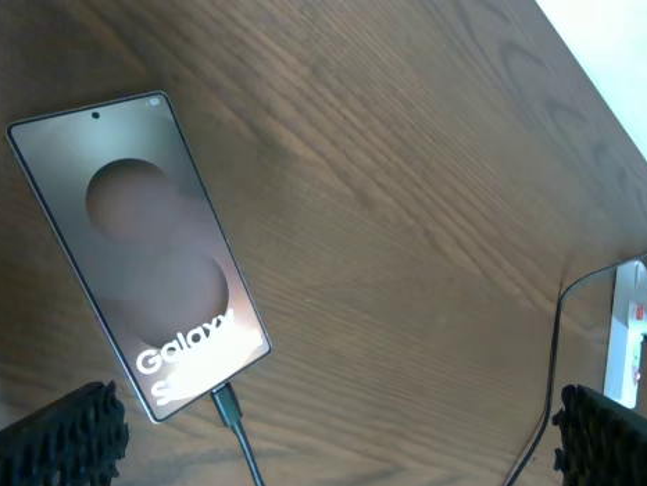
Along the line the hand is pointing, how far ahead of the fingertips does the phone at (103, 154) lie? Measure in centimetres. A rough figure will do. Digits only.
Answer: 15
Please tell me if, in the camera image, the end effector must shift up or down to be aimed at the phone at (103, 154).
Answer: up
Which way must you shift to be aligned with the phone at (103, 154): left or right?
Answer: left
